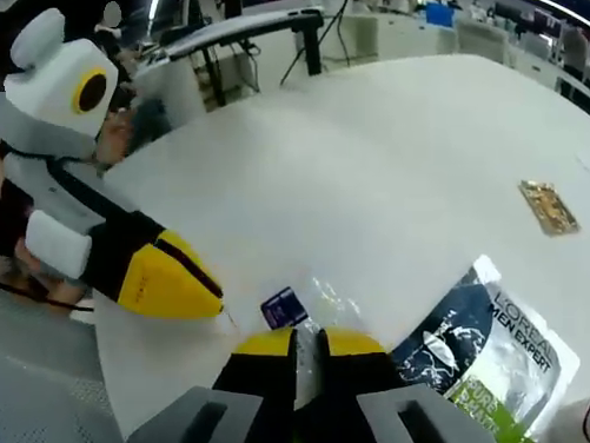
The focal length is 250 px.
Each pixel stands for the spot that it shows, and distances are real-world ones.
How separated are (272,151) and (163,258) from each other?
0.174 metres

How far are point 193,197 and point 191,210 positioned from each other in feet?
0.056

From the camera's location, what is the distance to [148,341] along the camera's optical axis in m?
0.130

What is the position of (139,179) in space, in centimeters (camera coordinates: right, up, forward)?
(-19.2, 5.1, 26.2)

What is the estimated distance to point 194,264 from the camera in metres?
0.132

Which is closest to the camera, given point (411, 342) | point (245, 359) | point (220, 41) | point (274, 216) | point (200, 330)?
point (245, 359)

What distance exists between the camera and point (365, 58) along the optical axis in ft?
8.532

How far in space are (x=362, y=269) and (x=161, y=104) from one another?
1.709 metres

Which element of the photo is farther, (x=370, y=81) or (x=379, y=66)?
(x=379, y=66)

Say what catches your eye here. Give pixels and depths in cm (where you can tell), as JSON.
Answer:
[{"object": "dark pouch", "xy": [490, 356], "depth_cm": 8.8}, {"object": "clear sachet", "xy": [317, 305]}, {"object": "white table", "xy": [408, 162], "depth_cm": 20.6}]

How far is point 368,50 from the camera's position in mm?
2504

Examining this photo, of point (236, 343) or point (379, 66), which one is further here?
point (379, 66)

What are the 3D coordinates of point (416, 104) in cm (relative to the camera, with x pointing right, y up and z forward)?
(16.5, 16.3, 28.9)

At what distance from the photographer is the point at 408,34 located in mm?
1715

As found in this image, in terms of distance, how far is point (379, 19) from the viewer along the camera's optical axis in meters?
1.871

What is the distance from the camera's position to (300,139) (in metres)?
0.253

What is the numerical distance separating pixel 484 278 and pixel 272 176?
0.185 metres

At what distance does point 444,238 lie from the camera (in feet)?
0.484
